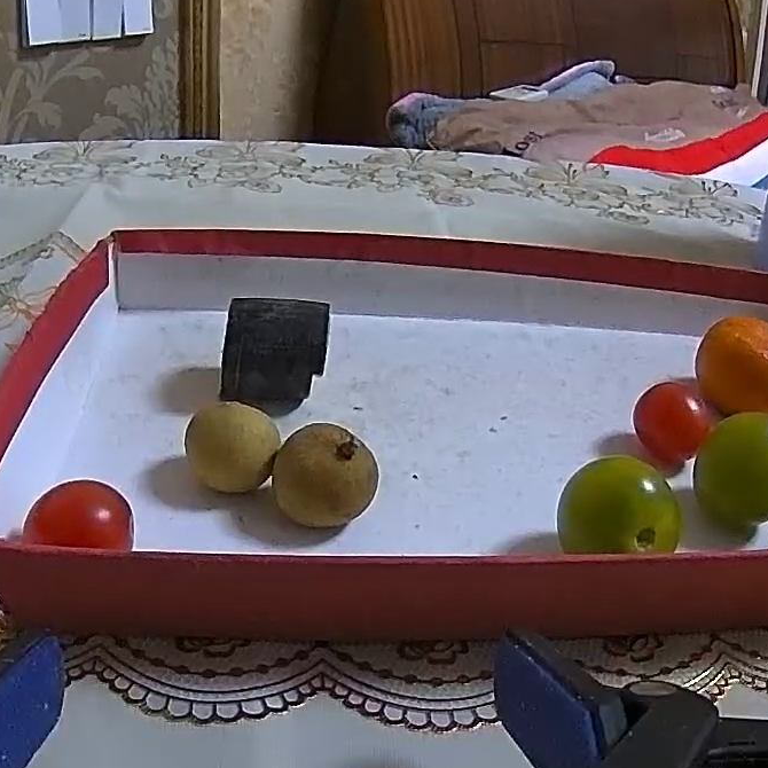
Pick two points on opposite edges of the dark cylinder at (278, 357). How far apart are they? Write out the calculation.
True span ≈ 3.3 cm
Opposite edges: (223, 351), (325, 362)
Span in the image = √((325 − 223)² + (362 − 351)²) = 103 px
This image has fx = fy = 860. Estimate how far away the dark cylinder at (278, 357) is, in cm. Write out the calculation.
Depth = focal length × true span / span in the image = 860 × 3.3 / 103 = 27.6 cm
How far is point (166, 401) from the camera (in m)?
0.290
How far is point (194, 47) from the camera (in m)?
1.009
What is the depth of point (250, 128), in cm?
117.2
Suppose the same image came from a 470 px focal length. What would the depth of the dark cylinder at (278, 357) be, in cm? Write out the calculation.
Depth = focal length × true span / span in the image = 470 × 3.3 / 103 = 15.1 cm
